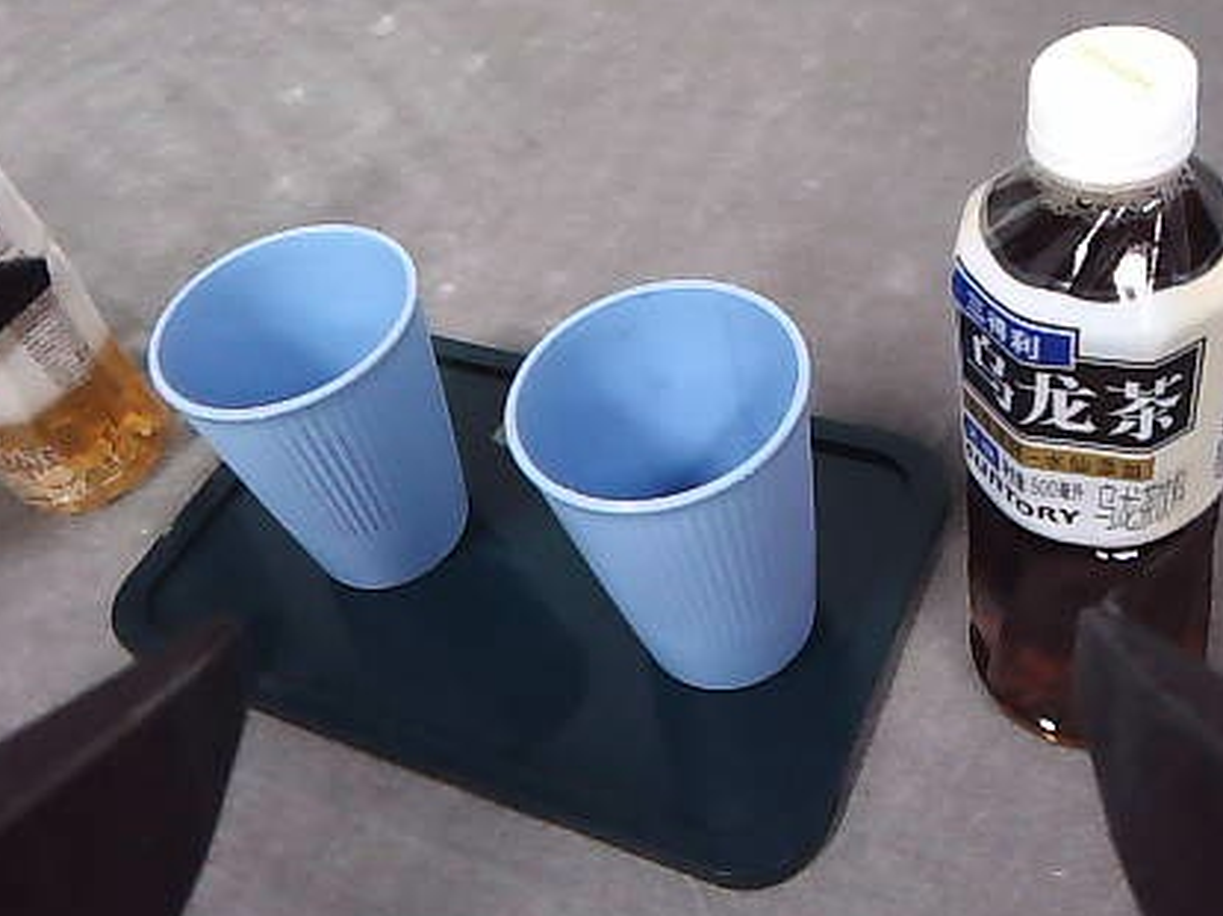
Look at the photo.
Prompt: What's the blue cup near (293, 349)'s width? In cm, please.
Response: 7.5 cm.

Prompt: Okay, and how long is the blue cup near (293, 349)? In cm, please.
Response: 11.9 cm.

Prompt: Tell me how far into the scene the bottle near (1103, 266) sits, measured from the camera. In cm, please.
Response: 25.9 cm.

